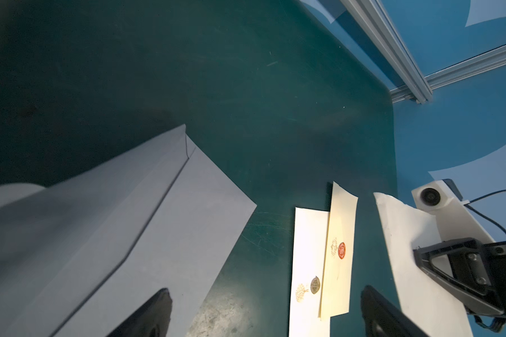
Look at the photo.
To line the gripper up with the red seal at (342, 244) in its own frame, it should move 14.5 cm right and 18.0 cm down.
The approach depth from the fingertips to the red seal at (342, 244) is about 21.0 cm.
